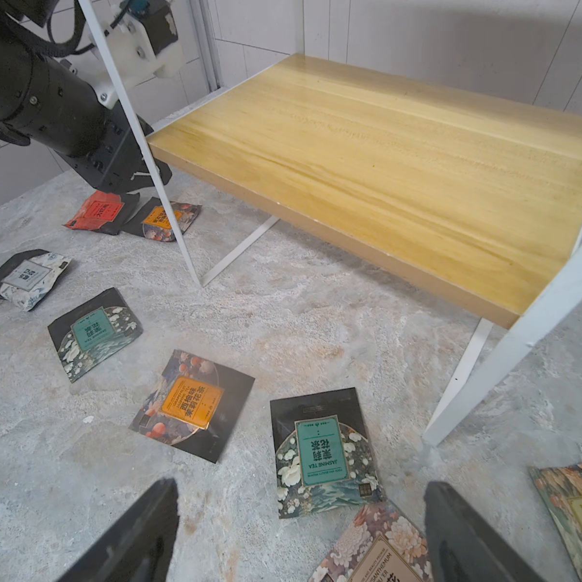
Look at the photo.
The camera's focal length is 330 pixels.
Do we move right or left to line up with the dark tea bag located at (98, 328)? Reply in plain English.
Looks like left.
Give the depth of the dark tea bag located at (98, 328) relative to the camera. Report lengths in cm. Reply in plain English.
It's roughly 36.5 cm from the lens.
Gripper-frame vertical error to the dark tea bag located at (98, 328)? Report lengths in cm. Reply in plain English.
Go 9.3 cm down.
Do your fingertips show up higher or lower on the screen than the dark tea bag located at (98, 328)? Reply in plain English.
The fingertips are lower in the photo.
